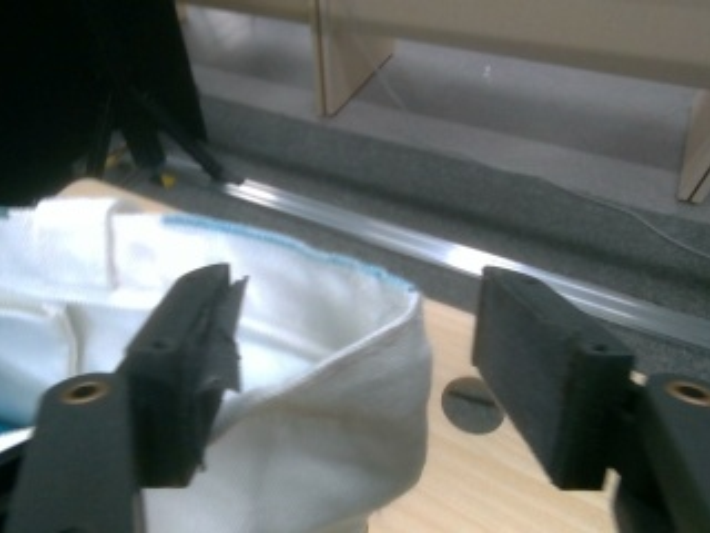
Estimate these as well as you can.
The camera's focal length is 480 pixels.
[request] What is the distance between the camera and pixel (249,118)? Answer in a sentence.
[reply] The depth of pixel (249,118) is 183.9 cm.
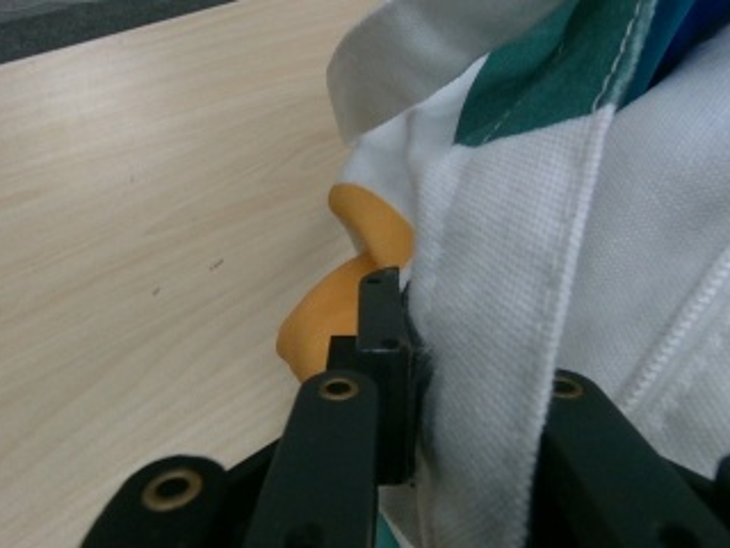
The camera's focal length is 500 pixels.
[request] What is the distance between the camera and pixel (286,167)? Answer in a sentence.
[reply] The depth of pixel (286,167) is 30.6 cm.
